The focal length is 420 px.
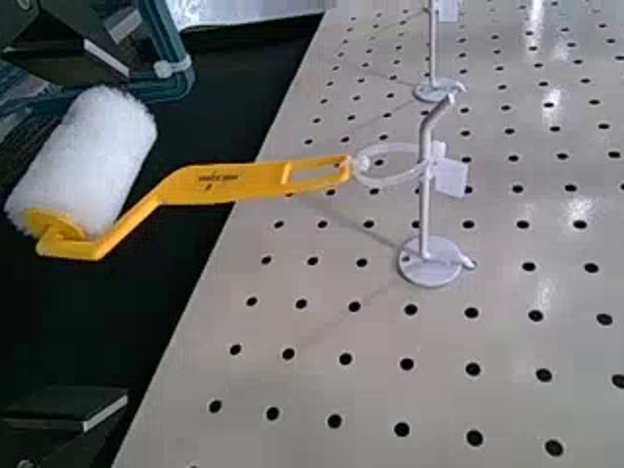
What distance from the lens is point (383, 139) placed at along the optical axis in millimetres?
308

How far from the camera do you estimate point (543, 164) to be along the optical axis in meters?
0.25

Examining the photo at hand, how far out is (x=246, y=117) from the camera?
16.01 inches

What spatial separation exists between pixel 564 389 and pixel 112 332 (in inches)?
9.89

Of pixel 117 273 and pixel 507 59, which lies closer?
pixel 117 273

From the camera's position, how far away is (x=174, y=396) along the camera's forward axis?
0.677 ft

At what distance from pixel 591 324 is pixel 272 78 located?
37.9 cm

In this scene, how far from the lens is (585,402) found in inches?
6.36

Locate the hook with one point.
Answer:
(426, 209)

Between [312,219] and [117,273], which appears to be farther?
[117,273]

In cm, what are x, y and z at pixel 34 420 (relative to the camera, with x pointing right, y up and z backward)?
(-6.9, -4.6, -10.7)

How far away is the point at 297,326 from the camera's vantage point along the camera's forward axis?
0.712ft

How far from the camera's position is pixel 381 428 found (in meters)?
0.17

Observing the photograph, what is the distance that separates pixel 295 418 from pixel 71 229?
0.13m

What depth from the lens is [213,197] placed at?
0.636 ft

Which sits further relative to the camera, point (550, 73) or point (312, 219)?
point (550, 73)

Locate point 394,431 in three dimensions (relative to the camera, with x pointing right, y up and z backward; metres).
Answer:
(0.035, -0.083, -0.173)

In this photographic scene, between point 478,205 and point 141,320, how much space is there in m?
0.22
